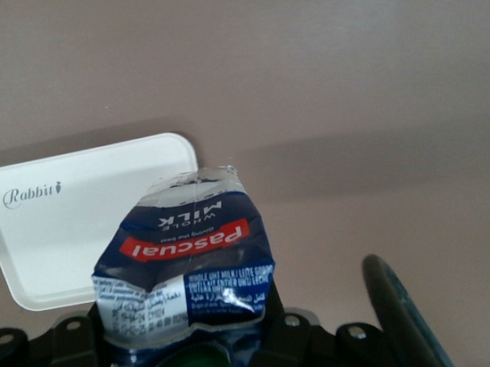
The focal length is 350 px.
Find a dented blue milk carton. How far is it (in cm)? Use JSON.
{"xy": [183, 275], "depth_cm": 10.6}
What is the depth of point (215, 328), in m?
0.106
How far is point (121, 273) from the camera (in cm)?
11.3
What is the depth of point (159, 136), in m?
0.445
